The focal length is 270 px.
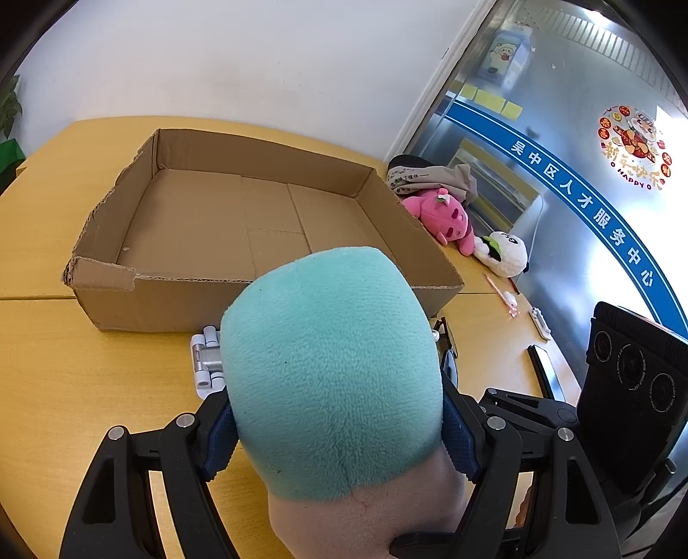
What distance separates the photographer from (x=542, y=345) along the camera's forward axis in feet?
1.795

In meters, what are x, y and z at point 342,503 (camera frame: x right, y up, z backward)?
(0.001, -0.074, -0.073)

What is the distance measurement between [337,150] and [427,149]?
0.461 meters

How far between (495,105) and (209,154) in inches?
40.77

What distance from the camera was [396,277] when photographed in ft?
0.314

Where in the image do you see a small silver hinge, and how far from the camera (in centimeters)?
(207, 361), 18.7 centimeters

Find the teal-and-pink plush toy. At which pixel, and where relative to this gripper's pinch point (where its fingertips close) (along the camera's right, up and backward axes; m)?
(331, 379), offset (-0.002, 0.010, 0.055)

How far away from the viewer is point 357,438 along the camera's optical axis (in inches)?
2.94

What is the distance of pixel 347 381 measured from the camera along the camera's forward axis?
0.076 m

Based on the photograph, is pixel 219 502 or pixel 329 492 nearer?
pixel 329 492

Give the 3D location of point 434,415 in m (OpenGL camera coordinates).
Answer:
(0.034, -0.043, -0.085)

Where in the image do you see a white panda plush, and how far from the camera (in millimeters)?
[505, 254], 633 millimeters

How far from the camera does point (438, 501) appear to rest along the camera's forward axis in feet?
0.247

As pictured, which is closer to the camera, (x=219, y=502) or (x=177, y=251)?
(x=219, y=502)

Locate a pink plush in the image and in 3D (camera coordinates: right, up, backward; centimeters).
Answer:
(443, 213), at (25.2, 20.2, -58.7)

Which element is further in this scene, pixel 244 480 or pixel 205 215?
pixel 205 215

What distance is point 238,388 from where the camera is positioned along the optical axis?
0.267 feet

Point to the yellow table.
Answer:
(56, 366)

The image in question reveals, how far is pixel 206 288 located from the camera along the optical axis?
0.168m

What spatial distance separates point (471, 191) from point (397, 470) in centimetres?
80.2

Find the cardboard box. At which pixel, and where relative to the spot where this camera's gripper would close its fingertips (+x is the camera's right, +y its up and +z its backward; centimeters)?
[207, 224], offset (-17.7, 13.2, -18.3)

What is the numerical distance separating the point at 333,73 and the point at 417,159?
0.454 metres

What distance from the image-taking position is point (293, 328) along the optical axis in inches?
3.19
